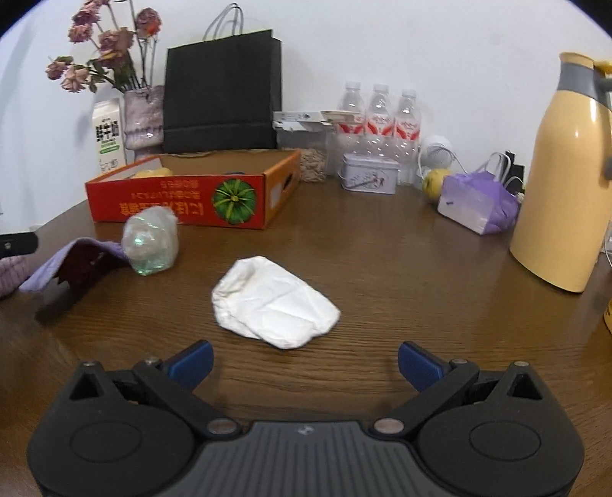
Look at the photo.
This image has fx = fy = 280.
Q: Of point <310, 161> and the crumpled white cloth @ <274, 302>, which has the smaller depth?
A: The crumpled white cloth @ <274, 302>.
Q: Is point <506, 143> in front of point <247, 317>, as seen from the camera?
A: Nope.
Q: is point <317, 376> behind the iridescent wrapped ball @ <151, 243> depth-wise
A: Nope.
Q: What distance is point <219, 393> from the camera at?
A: 15.3 cm.
